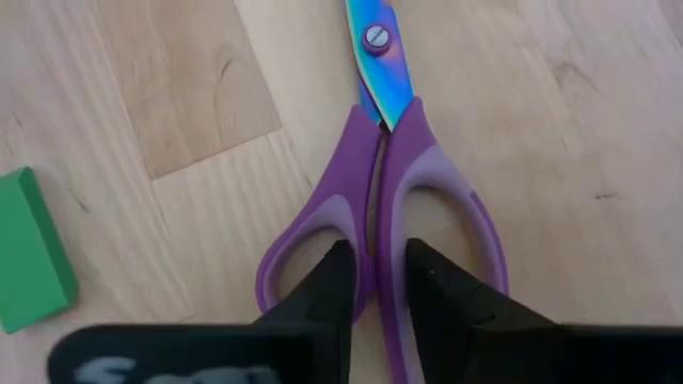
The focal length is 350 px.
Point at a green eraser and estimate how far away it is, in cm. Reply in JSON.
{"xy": [38, 286], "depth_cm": 9.8}
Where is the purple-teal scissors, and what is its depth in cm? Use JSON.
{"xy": [418, 165], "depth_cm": 10.0}
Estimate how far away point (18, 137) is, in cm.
10.5
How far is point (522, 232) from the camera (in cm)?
10.5
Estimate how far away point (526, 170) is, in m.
0.107
